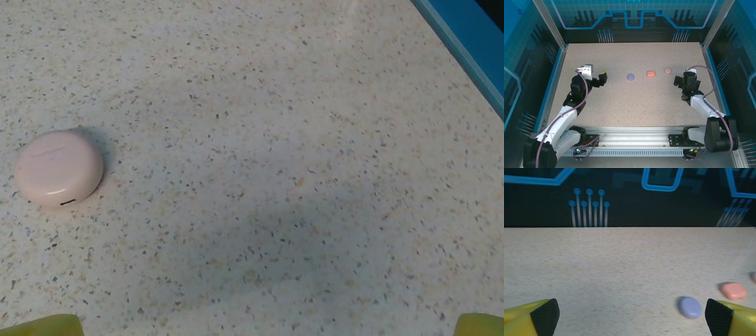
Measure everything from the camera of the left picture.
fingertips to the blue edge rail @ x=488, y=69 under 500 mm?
Yes.
